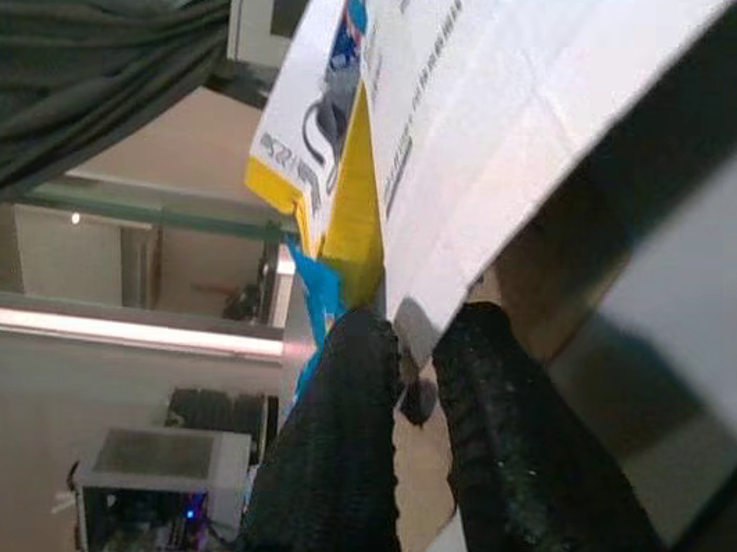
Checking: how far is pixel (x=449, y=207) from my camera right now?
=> Roughly 0.09 meters.
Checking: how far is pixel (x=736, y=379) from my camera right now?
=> Roughly 0.07 meters.
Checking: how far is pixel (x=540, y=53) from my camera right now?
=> Roughly 0.07 meters.
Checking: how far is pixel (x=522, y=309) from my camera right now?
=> Roughly 0.11 meters.
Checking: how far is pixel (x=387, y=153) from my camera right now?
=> Roughly 0.13 meters.
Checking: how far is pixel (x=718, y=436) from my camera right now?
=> Roughly 0.07 meters.
